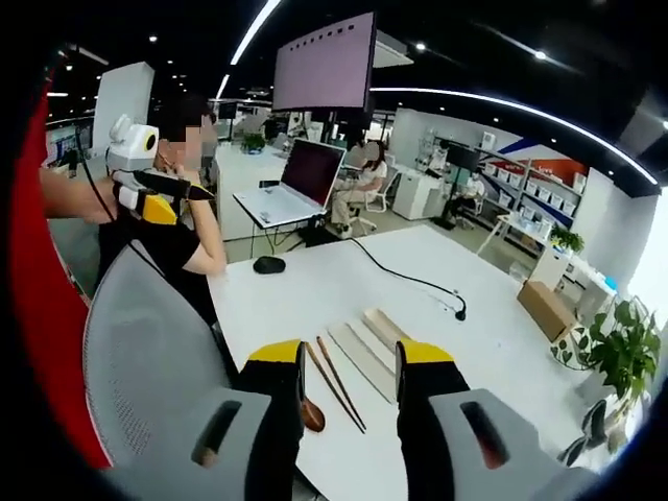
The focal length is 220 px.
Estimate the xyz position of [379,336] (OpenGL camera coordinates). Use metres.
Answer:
(0.083, -0.222, -0.497)

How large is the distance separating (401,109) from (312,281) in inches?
249.80

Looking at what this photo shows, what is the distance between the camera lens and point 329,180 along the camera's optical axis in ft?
2.591

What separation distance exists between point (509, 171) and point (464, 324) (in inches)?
221.47

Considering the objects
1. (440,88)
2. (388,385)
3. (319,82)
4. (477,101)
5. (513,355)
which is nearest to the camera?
(388,385)

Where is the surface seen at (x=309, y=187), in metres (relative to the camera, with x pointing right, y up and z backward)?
(-0.142, 0.230, -0.858)

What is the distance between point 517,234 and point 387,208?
3.215m

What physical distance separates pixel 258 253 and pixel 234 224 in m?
0.460

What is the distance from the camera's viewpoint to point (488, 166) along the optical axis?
466.2 centimetres

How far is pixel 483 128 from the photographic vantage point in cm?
464.4

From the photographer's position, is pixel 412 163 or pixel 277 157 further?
pixel 412 163

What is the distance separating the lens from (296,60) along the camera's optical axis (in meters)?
0.656

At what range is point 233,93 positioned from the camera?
3969 mm

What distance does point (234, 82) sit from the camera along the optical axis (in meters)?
3.813

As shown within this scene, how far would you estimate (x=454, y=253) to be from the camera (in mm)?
1030

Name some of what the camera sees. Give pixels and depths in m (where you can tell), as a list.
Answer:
- black mouse [269, 266]: 0.632 m
- grey chair [157, 356]
- silver-white laptop [299, 183]: 0.903 m

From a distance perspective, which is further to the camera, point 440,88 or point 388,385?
point 440,88

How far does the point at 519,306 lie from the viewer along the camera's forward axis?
69.2 centimetres
